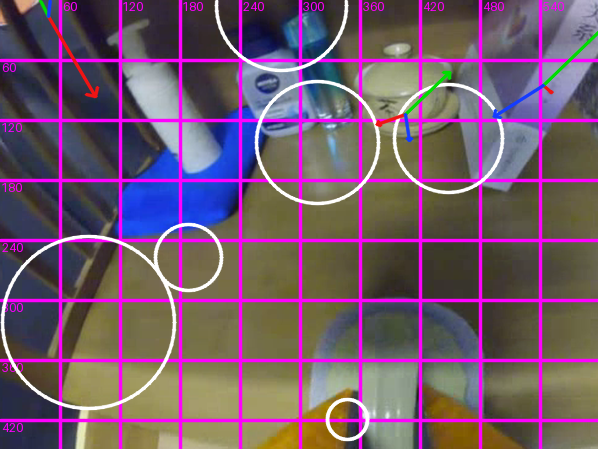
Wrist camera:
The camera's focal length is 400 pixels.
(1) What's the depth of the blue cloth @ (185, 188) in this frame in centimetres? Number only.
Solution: 36.1
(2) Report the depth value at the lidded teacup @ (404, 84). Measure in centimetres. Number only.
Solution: 29.1
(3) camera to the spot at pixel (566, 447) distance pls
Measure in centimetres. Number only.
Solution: 13.3
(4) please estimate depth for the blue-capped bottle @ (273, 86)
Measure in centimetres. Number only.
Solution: 35.3
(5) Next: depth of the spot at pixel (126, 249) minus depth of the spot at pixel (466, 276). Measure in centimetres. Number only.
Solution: 14.2
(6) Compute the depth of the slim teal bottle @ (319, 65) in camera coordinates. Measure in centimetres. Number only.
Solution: 33.3
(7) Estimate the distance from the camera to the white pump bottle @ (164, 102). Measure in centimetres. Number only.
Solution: 33.6
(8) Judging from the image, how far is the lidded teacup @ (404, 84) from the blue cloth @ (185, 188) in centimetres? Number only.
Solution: 22.1
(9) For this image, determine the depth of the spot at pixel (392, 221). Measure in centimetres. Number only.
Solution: 27.9
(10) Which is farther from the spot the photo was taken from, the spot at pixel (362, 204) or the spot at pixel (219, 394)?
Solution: spot at pixel (362, 204)
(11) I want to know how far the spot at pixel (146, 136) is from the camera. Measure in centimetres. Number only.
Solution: 44.8
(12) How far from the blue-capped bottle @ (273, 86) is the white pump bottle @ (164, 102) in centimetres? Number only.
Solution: 10.4
